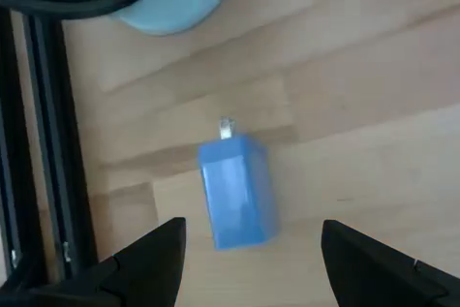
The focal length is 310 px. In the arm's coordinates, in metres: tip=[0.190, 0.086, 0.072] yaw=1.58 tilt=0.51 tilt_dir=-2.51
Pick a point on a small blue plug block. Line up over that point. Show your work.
Small blue plug block: pixel (237, 190)
Spot straight below the gripper: (284, 216)
Gap right in the picture ≈ -0.017 m
Gap up in the picture ≈ 0.015 m
Picture right, in the arm's axes = (cos(yaw), sin(yaw)) = (cos(1.58), sin(1.58)) = (-0.009, 1.000)
Picture up, in the arm's axes = (-sin(yaw), cos(yaw)) = (-1.000, -0.009)
Move = gap right × picture right + gap up × picture up = -0.017 × (-0.009, 1.000) + 0.015 × (-1.000, -0.009) = (-0.015, -0.017) m
Target = tip + move = (0.190, 0.086) + (-0.015, -0.017) = (0.175, 0.069) m
Distance to move = √((-0.015)² + (-0.017)²) = 0.023 m
Lined up to begin with (within 0.02 m)? 0.023 ≥ 0.02, so no
